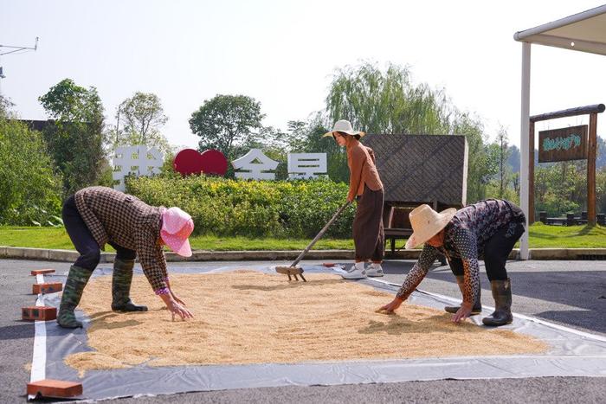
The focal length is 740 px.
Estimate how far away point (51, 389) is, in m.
3.479
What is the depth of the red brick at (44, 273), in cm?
885.9
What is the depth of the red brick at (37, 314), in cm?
572.7
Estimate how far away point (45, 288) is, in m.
7.406
